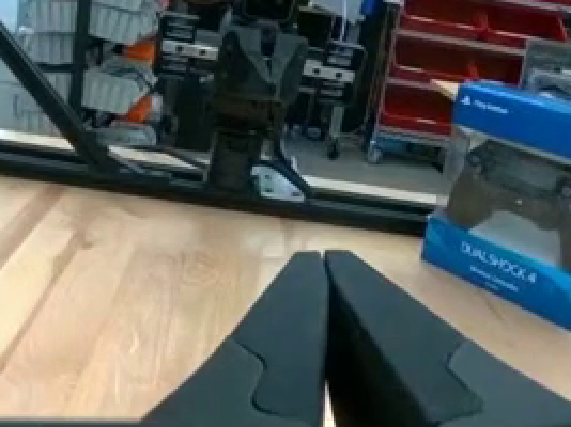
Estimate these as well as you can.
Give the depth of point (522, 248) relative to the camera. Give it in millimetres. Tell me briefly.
Its depth is about 648 mm.

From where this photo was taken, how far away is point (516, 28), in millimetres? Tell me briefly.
Looks like 4335 mm.

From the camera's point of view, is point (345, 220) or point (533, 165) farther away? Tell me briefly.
Probably point (345, 220).

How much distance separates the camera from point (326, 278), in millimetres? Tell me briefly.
Its depth is about 93 mm.

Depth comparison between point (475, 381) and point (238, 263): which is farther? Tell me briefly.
My answer is point (238, 263).

